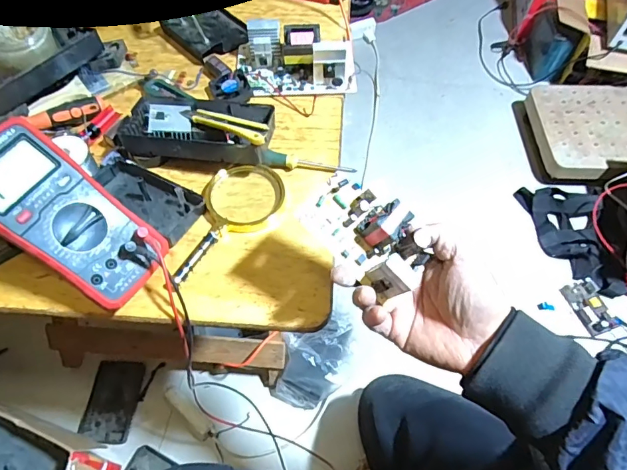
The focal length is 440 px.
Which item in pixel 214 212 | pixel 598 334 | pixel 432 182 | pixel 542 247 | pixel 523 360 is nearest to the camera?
pixel 523 360

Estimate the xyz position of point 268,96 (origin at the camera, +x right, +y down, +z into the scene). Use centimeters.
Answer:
(-6.0, -18.4, 59.1)

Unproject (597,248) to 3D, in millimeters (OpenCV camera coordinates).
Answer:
(681, 33, 1065)

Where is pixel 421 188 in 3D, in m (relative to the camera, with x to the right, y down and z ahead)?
(0.296, -0.126, 1.217)

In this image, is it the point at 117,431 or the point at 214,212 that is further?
the point at 117,431

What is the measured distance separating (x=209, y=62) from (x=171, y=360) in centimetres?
60.5

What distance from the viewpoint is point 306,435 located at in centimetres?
88.8

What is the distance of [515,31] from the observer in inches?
57.09

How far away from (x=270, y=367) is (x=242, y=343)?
0.257 feet

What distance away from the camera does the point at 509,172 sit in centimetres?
123.3

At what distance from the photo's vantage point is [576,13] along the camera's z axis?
1.23 metres

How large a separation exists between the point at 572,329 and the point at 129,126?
3.210ft

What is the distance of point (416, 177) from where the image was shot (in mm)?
1226

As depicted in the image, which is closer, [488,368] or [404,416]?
[488,368]

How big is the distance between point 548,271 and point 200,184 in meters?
0.89

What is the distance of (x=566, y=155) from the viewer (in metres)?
1.12

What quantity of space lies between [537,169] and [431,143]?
0.29 meters

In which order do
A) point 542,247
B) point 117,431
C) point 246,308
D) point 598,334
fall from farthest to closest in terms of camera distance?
point 542,247 → point 598,334 → point 117,431 → point 246,308

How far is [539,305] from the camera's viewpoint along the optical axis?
100.7 centimetres

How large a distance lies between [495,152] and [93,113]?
3.504 feet

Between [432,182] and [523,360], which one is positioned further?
[432,182]

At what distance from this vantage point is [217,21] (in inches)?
26.57

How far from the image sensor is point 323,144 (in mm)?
556
